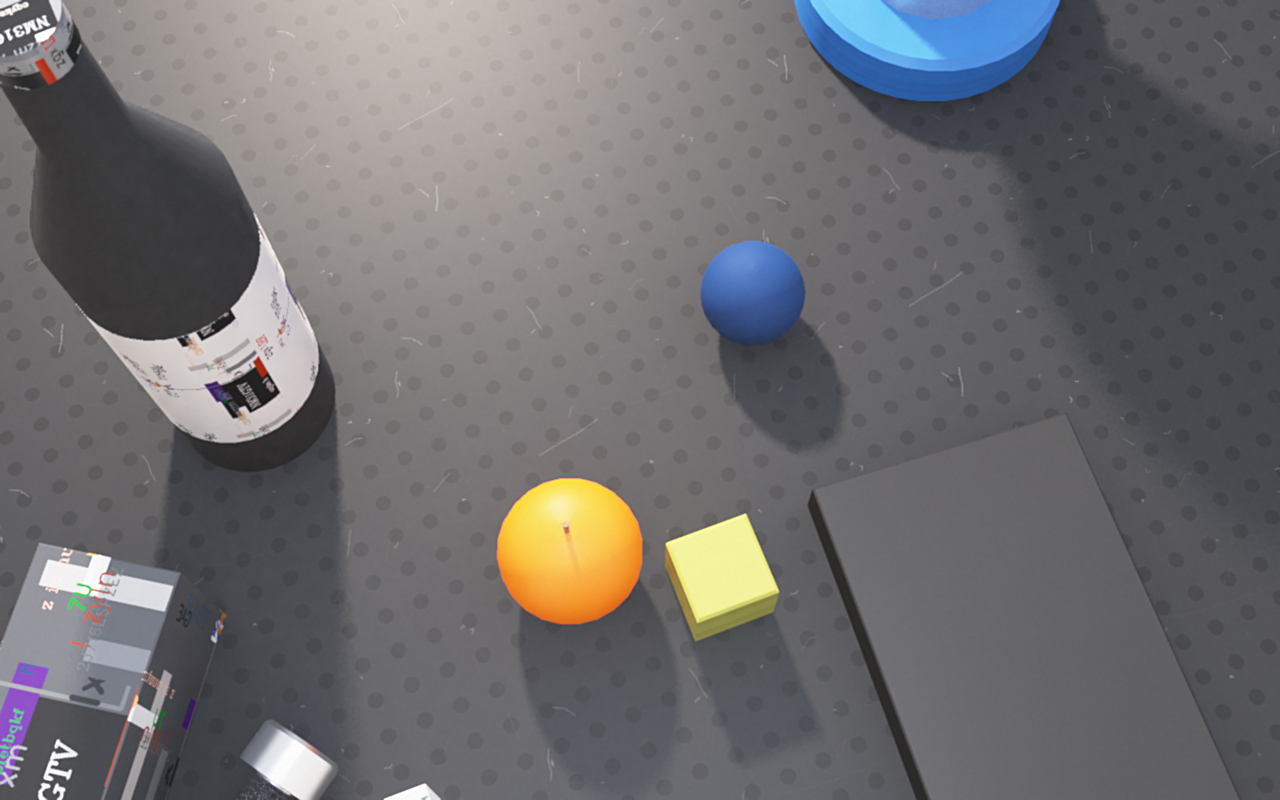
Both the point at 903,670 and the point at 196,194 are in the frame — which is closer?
the point at 196,194

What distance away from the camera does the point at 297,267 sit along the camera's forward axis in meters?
0.752

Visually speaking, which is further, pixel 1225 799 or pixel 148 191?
pixel 1225 799

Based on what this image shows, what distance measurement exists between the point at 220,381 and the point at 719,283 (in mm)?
229

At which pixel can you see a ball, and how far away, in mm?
(752,293), 692 mm

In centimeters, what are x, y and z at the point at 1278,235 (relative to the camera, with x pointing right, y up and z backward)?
(32.1, 8.3, -75.5)

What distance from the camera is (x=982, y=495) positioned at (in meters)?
0.678

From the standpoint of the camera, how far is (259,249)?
58.5cm

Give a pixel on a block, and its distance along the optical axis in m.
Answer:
(720, 577), 0.651 m

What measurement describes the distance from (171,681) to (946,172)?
1.465ft

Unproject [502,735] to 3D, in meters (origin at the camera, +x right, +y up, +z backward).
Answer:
(-0.061, -0.148, -0.663)

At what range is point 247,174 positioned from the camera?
0.772 metres

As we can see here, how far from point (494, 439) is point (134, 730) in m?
0.209

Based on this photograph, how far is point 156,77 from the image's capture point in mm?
795

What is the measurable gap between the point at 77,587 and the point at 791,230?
0.375 m

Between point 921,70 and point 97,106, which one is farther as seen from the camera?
point 921,70

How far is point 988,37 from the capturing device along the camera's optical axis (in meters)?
0.759

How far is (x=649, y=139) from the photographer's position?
77.8 cm

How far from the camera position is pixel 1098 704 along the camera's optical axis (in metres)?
0.642
